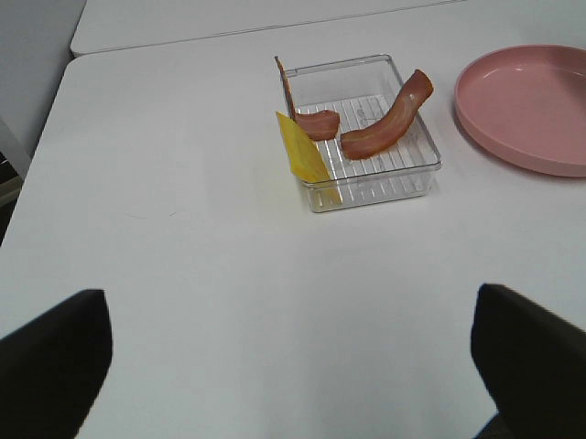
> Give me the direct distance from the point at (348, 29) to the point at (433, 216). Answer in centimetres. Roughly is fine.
36
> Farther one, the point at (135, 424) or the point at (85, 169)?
point at (85, 169)
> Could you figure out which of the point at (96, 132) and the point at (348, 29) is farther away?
point at (348, 29)
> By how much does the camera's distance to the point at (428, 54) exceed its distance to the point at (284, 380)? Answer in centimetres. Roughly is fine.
26
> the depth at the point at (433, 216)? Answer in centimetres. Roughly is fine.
44
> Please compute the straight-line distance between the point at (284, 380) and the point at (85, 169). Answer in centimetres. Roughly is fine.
34
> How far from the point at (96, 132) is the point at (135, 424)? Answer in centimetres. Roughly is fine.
36
